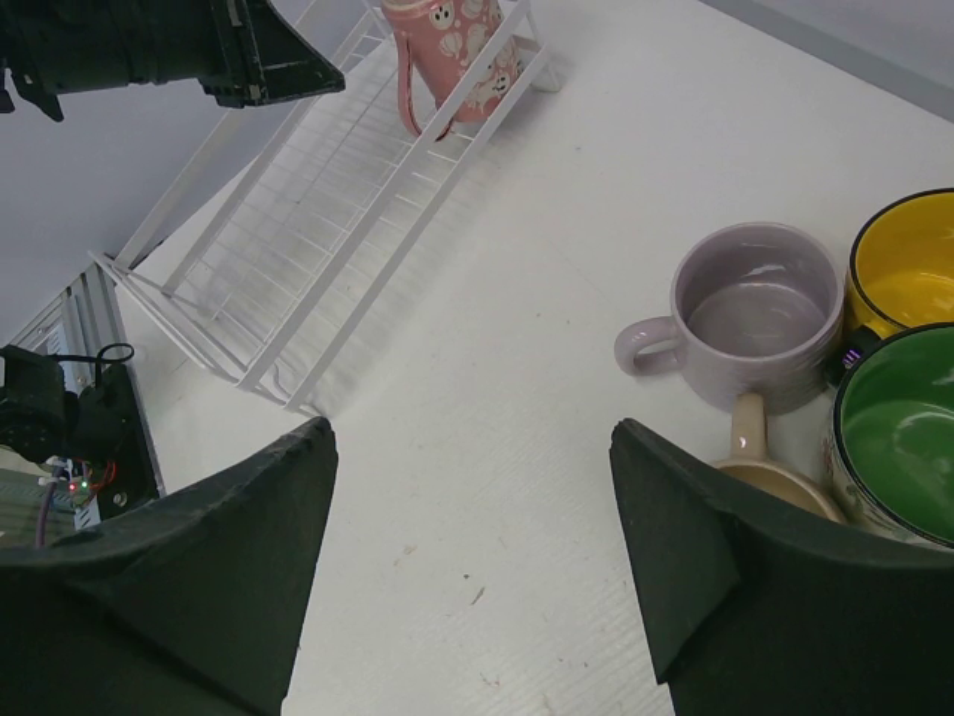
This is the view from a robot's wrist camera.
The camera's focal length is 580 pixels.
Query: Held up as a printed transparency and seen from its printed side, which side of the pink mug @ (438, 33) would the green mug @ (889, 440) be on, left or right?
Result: right
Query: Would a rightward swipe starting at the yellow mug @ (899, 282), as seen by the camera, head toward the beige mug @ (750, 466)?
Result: no
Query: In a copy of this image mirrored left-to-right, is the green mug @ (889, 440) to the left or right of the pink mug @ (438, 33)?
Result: left
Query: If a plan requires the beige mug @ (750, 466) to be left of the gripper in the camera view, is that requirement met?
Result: no
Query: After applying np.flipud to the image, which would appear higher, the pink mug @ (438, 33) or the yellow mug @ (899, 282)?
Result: the yellow mug
